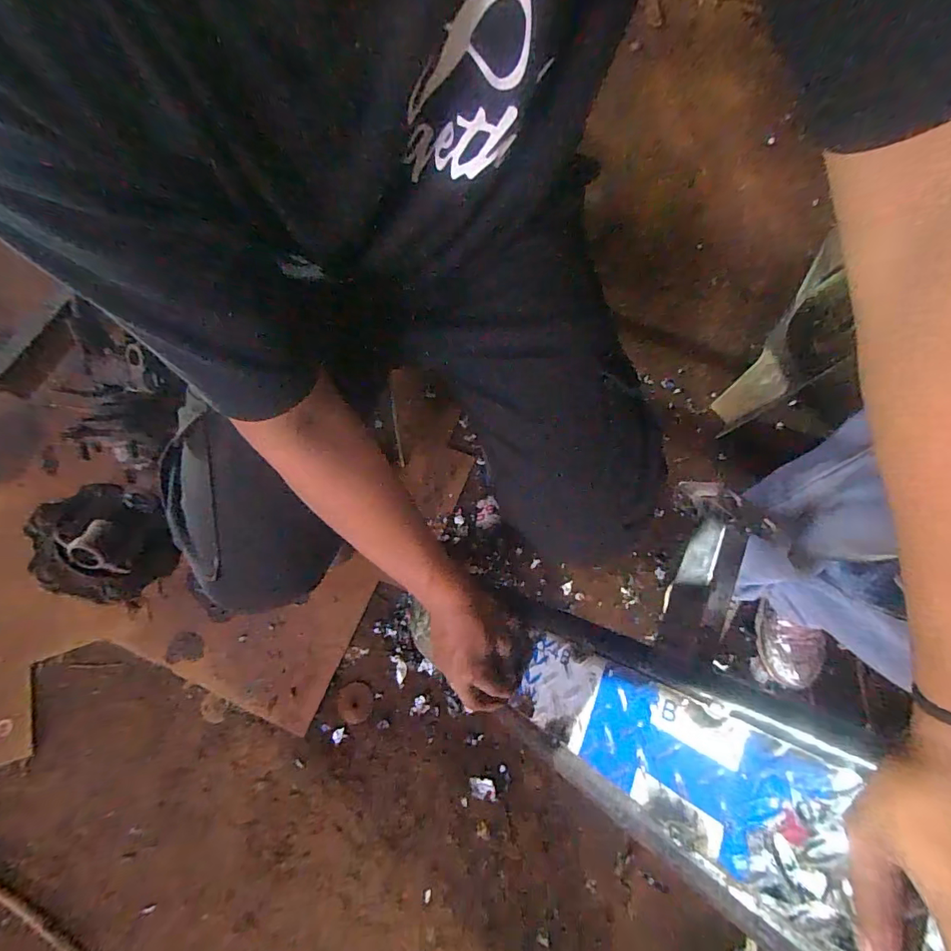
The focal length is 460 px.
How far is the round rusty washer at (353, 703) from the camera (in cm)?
84.8
